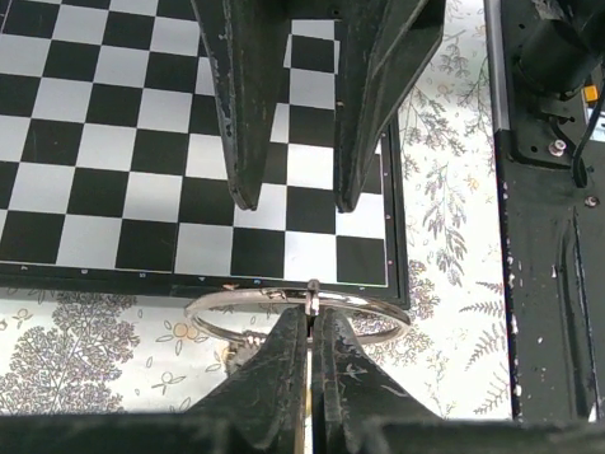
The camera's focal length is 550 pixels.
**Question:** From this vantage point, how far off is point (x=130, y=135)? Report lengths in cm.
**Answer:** Approx. 39.2 cm.

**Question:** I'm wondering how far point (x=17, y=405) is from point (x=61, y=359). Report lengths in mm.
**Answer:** Approx. 35 mm.

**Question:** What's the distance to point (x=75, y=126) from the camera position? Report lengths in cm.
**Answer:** Approx. 38.9 cm.

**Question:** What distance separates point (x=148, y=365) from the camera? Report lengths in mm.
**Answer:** Approx. 346 mm.

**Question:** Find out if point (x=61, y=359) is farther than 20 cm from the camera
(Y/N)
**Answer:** Y.

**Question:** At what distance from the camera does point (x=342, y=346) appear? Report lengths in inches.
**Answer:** Approx. 4.3 in.

